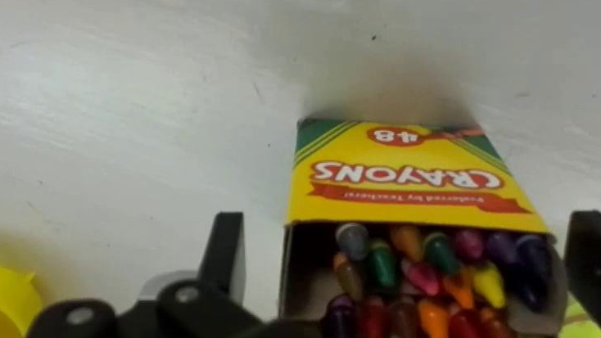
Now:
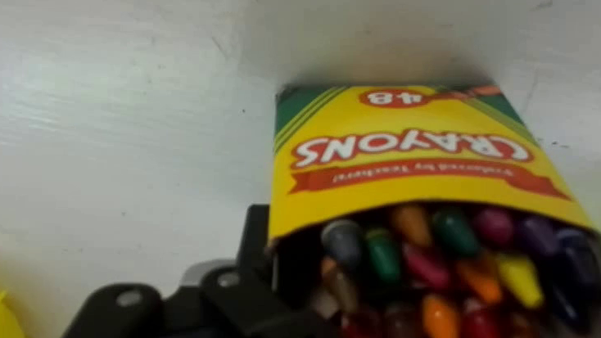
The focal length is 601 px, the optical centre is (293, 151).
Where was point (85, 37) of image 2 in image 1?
[148, 68]
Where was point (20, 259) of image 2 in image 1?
[53, 245]
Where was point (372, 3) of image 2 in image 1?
[387, 74]
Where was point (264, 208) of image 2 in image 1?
on the gripper
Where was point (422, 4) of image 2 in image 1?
[427, 80]
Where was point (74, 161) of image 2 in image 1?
[118, 168]
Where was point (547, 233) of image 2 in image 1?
moved
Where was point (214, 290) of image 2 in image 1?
on the gripper
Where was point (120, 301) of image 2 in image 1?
on the gripper
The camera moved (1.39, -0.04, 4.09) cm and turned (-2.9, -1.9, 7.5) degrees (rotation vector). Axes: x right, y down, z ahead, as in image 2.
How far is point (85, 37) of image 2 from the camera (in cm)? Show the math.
Same point in image 1: (148, 68)
Lens distortion: small
With the camera's turn undone = (148, 68) rotated by (2.9, 1.9, -7.5) degrees = (156, 56)
Disparity in x = 156 - 85 = 71 px
Pixels from centre = 156 - 293 = -137 px
Depth = (focal length * move right - pixels from centre * move ahead) / disparity = (601 * 1.39 - (-137) * 4.09) / 71 = (835.39 - (-560.33)) / 71 = 1395.72 / 71 = 19.7 cm
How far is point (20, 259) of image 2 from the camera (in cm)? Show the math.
Same point in image 1: (53, 245)
Lens distortion: small
With the camera's turn undone = (53, 245) rotated by (2.9, 1.9, -7.5) degrees = (90, 242)
Disparity in x = 90 - 20 = 70 px
Pixels from centre = 90 - 293 = -203 px
Depth = (focal length * move right - pixels from centre * move ahead) / disparity = (601 * 1.39 - (-203) * 4.09) / 70 = (835.39 - (-830.27)) / 70 = 1665.66 / 70 = 23.8 cm
